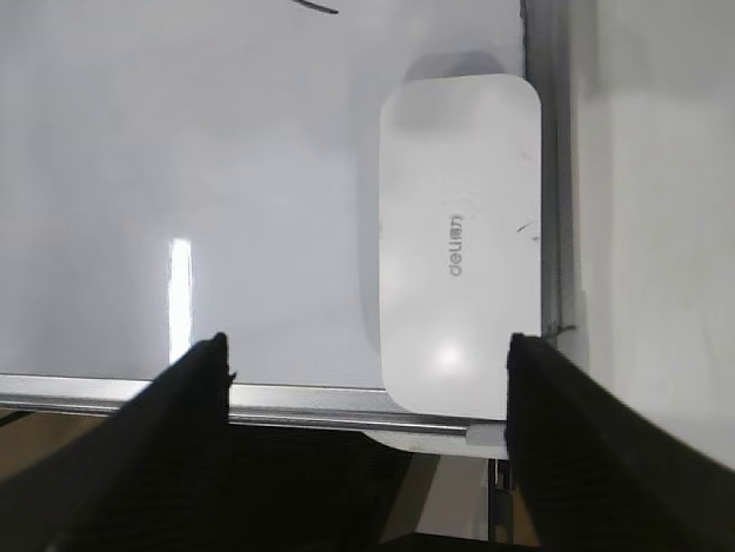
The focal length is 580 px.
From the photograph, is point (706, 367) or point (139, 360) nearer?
point (706, 367)

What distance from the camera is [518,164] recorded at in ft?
0.716

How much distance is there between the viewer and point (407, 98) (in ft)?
0.761

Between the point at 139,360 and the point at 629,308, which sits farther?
the point at 139,360

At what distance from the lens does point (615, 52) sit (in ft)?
0.785

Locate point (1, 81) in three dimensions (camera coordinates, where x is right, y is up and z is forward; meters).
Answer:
(-0.198, 0.105, 0.311)

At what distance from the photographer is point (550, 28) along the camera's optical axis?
0.239m

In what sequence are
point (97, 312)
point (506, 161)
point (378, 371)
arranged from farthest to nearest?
point (97, 312) → point (378, 371) → point (506, 161)

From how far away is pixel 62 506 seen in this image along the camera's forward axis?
0.217 feet

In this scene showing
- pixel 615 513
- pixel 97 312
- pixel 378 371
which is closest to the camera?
pixel 615 513

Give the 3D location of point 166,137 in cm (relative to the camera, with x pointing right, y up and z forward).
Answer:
(-10.1, 7.0, 28.9)

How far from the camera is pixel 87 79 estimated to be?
0.298 meters

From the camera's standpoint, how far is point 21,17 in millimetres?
305

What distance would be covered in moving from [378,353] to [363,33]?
147 mm

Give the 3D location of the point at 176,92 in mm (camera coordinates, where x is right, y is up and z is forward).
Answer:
(-95, 91, 286)

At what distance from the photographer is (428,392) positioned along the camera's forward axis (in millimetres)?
235

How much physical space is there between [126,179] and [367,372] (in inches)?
6.21

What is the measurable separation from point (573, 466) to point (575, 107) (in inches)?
7.58

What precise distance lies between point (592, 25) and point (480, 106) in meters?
0.066

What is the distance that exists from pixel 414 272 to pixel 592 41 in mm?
124

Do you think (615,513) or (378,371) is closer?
(615,513)

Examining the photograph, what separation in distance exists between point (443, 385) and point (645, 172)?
0.401 ft

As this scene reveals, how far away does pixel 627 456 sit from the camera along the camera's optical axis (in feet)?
0.256
